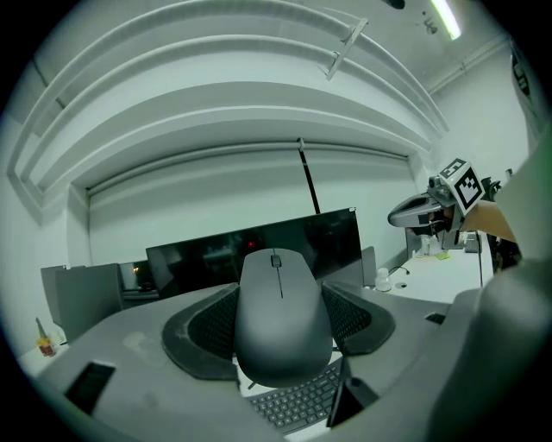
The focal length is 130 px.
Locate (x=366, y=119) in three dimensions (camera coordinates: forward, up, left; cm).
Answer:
(86.3, 91.1, -78.9)

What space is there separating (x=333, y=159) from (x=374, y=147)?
2.035 feet

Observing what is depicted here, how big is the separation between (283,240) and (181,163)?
0.811 meters

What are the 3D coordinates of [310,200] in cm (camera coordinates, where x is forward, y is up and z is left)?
(84.0, 13.1, -20.8)

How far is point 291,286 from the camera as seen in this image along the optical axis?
9.7cm

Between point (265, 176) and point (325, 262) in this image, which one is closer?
point (325, 262)

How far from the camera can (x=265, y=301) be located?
0.289 feet

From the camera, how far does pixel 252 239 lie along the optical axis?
1.003ft

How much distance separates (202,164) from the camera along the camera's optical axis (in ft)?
2.287

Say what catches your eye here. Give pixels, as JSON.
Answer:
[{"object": "keyboard", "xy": [298, 404]}, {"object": "computer mouse", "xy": [282, 302]}]

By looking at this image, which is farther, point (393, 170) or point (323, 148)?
point (393, 170)

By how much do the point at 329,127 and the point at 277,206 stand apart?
658 millimetres

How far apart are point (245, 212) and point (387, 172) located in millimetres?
1499

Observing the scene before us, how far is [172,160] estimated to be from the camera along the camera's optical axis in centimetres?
62.3

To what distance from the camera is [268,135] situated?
2.422 feet

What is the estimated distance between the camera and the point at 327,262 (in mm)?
354

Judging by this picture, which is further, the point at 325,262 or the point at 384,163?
the point at 384,163

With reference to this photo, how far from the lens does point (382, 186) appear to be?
3.454 feet
